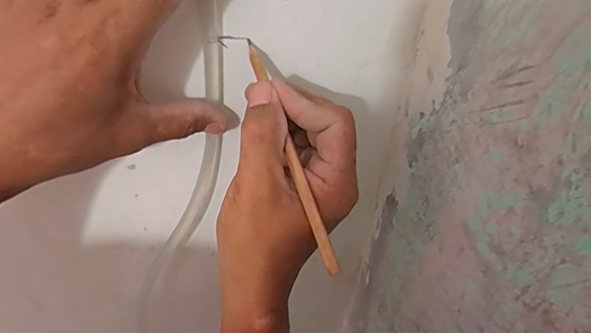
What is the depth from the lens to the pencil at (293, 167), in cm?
23.6
